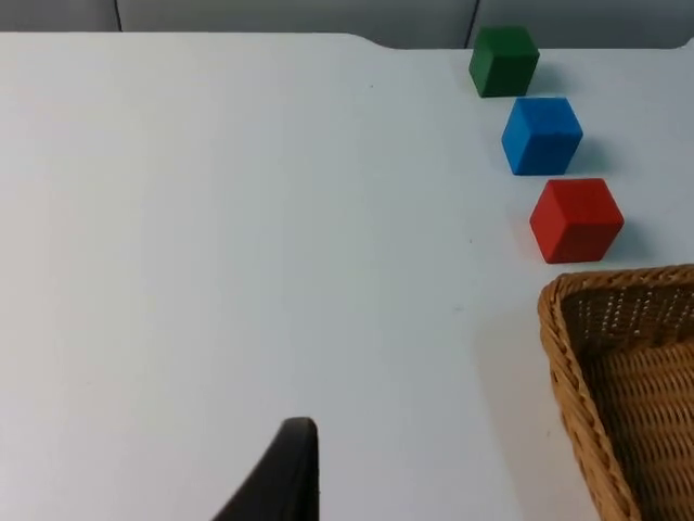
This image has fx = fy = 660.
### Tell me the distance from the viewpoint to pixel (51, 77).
~644 mm

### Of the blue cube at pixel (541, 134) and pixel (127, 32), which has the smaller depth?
The blue cube at pixel (541, 134)

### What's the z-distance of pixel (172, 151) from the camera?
~600 mm

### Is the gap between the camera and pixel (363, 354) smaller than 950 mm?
Yes

